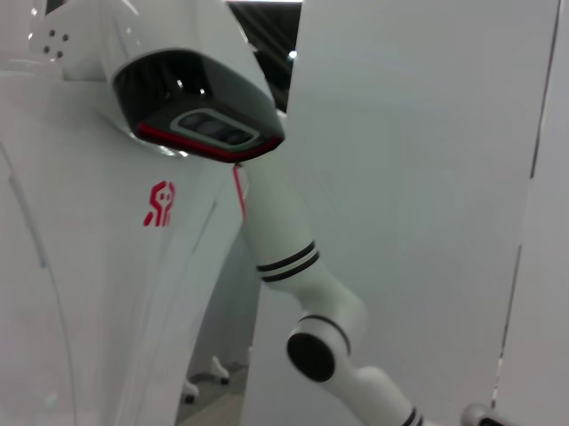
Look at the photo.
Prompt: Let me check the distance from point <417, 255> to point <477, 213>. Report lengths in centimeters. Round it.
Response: Roughly 11 cm.

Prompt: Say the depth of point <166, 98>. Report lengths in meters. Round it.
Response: Roughly 0.26 m.

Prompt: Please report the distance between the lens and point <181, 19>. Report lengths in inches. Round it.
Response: Roughly 11 in.

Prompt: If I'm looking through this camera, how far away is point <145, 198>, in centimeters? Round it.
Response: Roughly 31 cm.

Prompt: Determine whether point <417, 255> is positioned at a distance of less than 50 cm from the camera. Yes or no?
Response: No.

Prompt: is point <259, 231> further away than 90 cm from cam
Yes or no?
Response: No.

